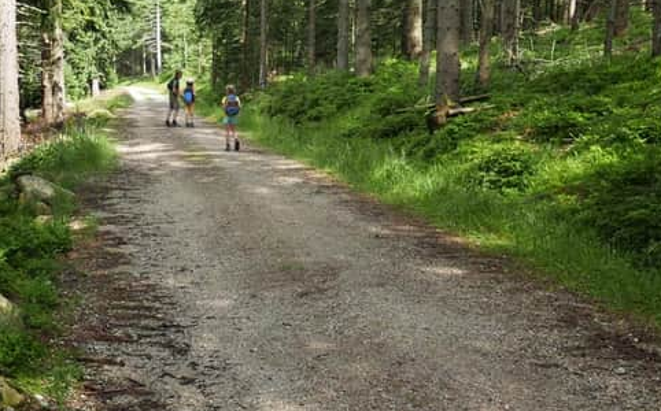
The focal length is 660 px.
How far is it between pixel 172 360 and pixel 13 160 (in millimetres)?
10670

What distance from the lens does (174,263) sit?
810 cm

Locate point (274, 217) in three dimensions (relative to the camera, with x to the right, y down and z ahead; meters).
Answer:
(-0.91, 0.19, 10.44)

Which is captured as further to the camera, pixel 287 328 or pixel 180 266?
pixel 180 266

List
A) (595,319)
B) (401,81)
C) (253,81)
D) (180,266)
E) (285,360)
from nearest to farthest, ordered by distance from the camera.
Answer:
(285,360) < (595,319) < (180,266) < (401,81) < (253,81)

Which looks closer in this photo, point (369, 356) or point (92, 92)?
point (369, 356)

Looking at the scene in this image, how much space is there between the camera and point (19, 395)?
4.58m

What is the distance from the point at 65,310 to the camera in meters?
6.32

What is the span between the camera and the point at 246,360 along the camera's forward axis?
559cm

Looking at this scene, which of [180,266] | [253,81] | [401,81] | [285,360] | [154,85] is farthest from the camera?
[154,85]

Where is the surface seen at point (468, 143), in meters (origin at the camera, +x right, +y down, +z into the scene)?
(2.64, -1.22, 13.31)

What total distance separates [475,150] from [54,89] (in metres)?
17.3

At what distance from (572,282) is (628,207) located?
1.77 meters

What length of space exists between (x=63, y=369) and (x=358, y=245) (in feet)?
15.4

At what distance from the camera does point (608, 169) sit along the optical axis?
10.5 metres

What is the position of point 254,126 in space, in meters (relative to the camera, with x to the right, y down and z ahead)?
(-2.88, -2.94, 24.29)

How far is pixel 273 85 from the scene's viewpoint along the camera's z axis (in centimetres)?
3222

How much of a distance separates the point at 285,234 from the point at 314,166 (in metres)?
6.53

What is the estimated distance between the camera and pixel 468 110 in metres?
14.9

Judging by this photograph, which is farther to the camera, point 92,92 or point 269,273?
point 92,92

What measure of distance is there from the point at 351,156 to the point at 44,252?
28.5ft

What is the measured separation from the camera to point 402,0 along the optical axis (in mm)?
36067

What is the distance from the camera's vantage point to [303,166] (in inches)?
628
